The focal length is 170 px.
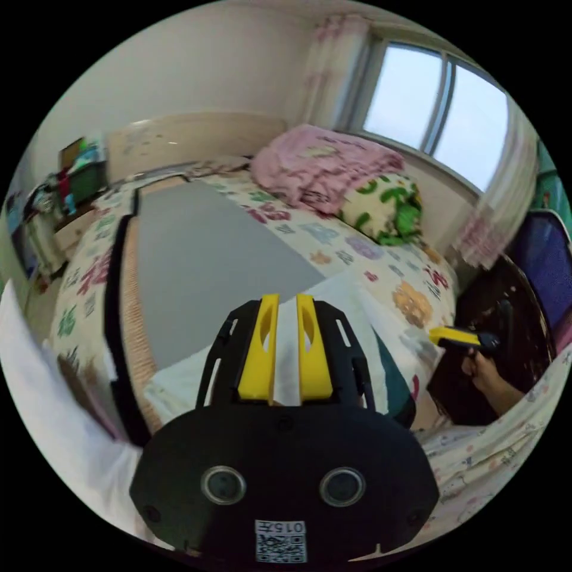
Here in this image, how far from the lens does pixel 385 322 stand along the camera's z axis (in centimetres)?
49.4

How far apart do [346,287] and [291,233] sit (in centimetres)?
35.5

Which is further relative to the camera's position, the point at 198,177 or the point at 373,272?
the point at 198,177

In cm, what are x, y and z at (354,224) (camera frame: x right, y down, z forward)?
(41.0, -40.8, 91.9)

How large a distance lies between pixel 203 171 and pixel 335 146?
1.203 metres

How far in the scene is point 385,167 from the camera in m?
0.894

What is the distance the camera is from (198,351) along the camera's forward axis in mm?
327

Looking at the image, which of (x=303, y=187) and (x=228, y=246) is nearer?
(x=228, y=246)

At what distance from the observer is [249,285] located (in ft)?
1.568

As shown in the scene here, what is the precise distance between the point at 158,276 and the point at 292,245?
19.94 inches

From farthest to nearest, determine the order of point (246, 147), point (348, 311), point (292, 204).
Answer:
1. point (246, 147)
2. point (292, 204)
3. point (348, 311)

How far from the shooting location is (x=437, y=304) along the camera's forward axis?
2.075 ft

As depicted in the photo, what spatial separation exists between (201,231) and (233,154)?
199.8 cm

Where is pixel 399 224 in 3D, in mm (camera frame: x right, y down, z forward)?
(756, -453, 924)

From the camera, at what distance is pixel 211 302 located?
0.417 meters

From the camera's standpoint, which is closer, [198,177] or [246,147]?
[198,177]

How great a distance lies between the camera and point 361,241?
83.9 centimetres

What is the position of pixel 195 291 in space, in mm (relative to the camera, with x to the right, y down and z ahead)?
(-257, 0, 430)

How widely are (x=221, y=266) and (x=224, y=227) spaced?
0.843 ft

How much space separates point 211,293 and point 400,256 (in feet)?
3.300

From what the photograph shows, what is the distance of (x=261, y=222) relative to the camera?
74.7 centimetres

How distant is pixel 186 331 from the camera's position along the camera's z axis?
352mm

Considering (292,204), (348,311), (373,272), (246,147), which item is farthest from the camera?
(246,147)
